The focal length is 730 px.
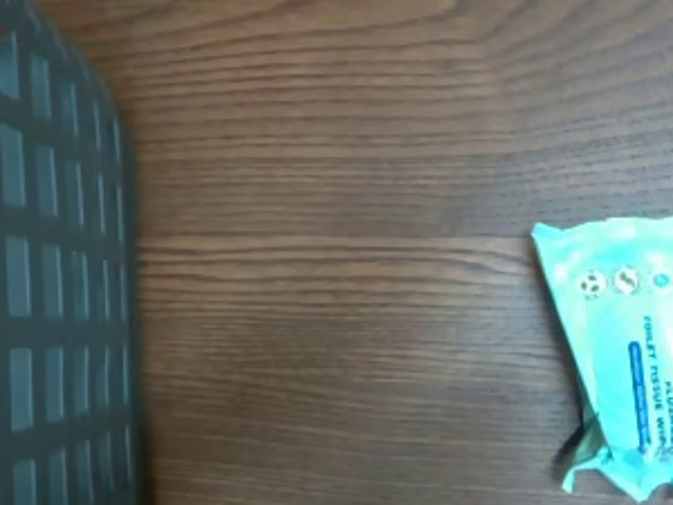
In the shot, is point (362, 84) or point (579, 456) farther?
point (362, 84)

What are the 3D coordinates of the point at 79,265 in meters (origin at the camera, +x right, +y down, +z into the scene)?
(-0.105, 0.006, 0.299)

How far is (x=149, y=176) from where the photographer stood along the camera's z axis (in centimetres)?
38.6

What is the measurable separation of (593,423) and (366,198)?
150mm

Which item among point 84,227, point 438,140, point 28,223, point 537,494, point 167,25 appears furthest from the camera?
point 167,25

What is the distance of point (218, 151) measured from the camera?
38.1cm

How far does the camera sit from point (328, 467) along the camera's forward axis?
1.165 ft

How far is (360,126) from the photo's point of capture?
370mm

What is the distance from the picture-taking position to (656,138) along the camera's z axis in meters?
0.345

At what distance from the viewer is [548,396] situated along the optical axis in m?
0.341

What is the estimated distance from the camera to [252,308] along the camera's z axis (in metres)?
0.370

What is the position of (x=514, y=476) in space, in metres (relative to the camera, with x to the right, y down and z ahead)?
(0.085, 0.107, 0.339)

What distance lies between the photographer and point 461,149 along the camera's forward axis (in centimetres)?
36.0

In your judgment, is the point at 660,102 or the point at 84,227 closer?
the point at 84,227

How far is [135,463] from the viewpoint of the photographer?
1.169 feet

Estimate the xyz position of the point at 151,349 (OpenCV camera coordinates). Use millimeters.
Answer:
(-96, 50, 377)

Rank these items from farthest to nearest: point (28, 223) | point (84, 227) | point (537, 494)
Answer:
1. point (537, 494)
2. point (84, 227)
3. point (28, 223)

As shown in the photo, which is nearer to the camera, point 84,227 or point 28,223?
point 28,223

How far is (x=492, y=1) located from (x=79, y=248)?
8.96 inches

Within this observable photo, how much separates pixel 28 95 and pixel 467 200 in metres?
0.199

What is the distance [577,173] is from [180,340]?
21.4 centimetres

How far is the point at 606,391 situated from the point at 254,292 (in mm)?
174

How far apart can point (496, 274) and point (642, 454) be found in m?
0.105
